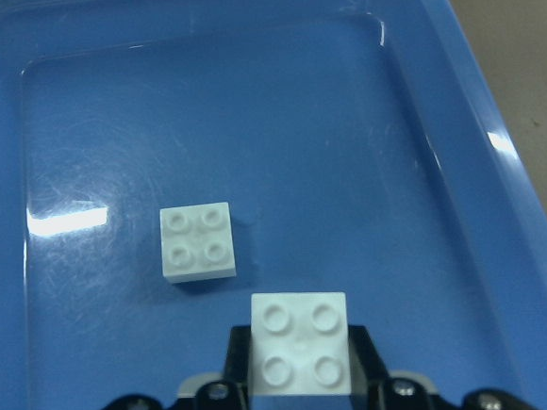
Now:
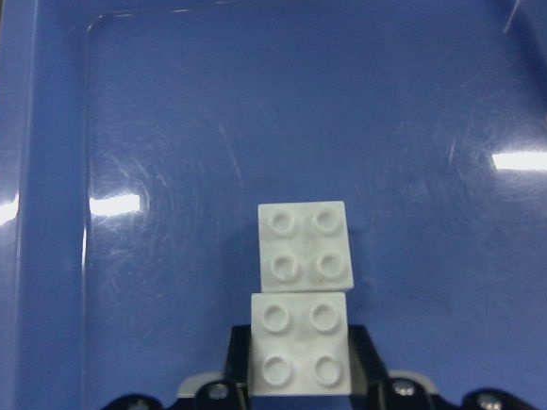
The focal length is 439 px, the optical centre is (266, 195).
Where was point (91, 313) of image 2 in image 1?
[33, 305]
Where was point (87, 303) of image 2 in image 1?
[28, 297]
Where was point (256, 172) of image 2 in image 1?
[165, 182]
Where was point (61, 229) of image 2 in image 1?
[4, 239]
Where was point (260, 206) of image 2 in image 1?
[162, 210]
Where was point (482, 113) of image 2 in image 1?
[350, 123]
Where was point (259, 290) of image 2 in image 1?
[168, 277]
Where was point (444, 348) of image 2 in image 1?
hidden
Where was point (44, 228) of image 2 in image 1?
out of view
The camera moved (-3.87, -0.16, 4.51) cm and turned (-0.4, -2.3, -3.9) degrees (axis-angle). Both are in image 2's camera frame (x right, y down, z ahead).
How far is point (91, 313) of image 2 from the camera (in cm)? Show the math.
Same point in image 1: (33, 305)
Lens distortion: small
Corrected for the turn = (33, 305) rotated by (0.4, 2.3, 3.9) degrees = (49, 284)
Disparity in x = 49 − 91 = -42 px
Pixels from centre = 49 − 266 = -217 px
Depth = (focal length × move right − pixels from centre × move ahead) / disparity = (439 × (-3.87) − (-217) × 4.51) / (-42) = (-1698.93 − (-978.67)) / (-42) = -720.26 / (-42) = 17.1 cm
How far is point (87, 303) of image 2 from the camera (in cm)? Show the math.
Same point in image 1: (28, 297)
Lens distortion: small
Corrected for the turn = (28, 297) rotated by (0.4, 2.3, 3.9) degrees = (45, 276)
Disparity in x = 45 − 87 = -42 px
Pixels from centre = 45 − 266 = -221 px
Depth = (focal length × move right − pixels from centre × move ahead) / disparity = (439 × (-3.87) − (-221) × 4.51) / (-42) = (-1698.93 − (-996.71)) / (-42) = -702.22 / (-42) = 16.7 cm
